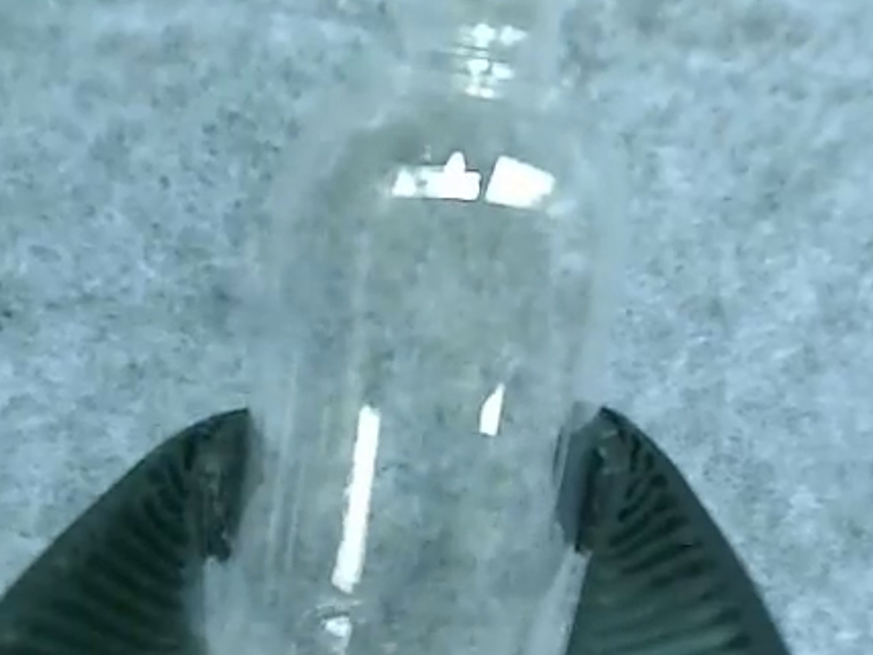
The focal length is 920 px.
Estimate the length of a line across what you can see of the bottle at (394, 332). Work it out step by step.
Physical size ≈ 4.6 cm
Opposite edges: (264, 315), (600, 360)
Apparent size = √((600 - 264)² + (360 - 315)²) = 339 px
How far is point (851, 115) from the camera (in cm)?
12.3
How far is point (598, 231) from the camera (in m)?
0.122
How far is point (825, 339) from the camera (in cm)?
13.0
